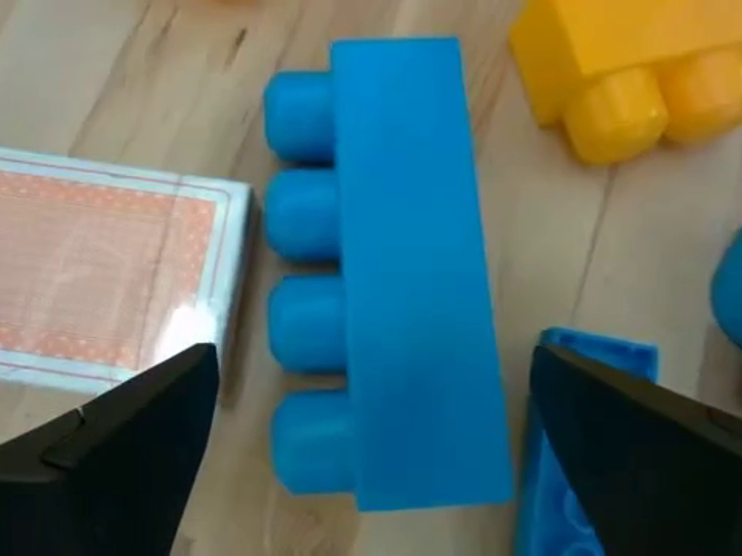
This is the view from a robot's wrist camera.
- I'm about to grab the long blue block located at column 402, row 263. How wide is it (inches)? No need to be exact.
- About 2 inches, judging by the image.
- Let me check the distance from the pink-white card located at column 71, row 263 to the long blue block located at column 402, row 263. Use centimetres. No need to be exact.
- ~9 centimetres
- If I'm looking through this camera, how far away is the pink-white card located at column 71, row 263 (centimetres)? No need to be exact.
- Depth: 14 centimetres.
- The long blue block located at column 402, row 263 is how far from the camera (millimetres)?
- Its depth is about 132 millimetres.
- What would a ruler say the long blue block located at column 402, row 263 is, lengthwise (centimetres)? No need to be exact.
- I'd guess 13 centimetres.
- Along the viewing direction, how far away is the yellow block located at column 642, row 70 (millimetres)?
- It's roughly 148 millimetres from the lens.
